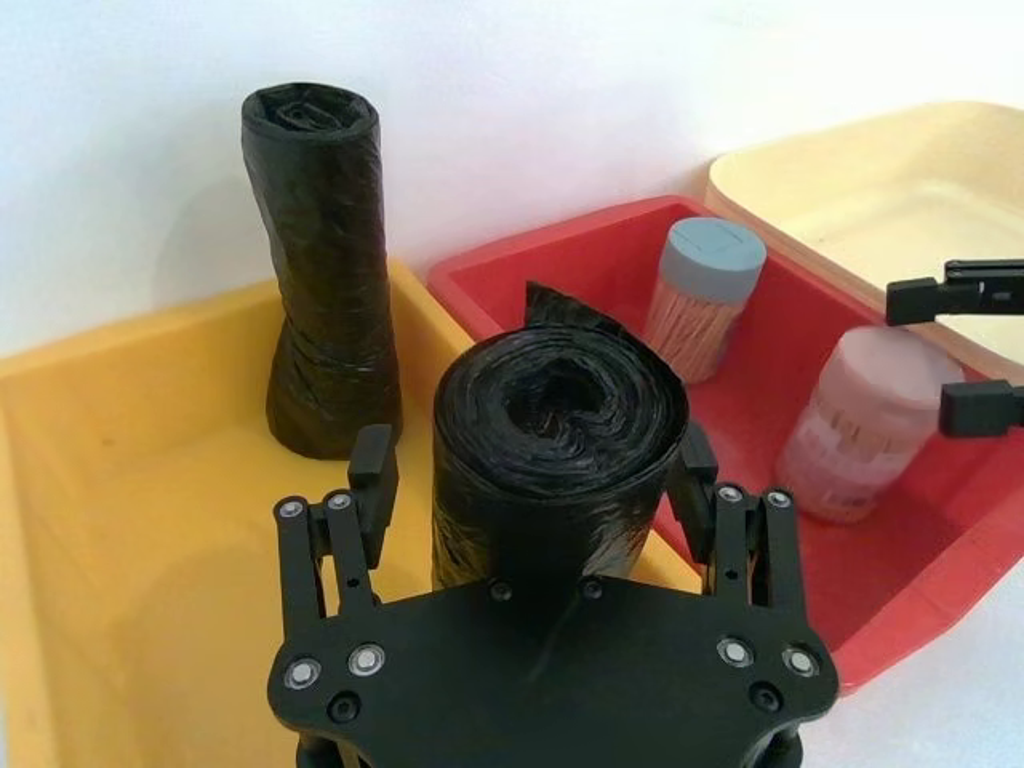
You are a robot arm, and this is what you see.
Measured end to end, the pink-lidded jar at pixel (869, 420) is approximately 92mm.
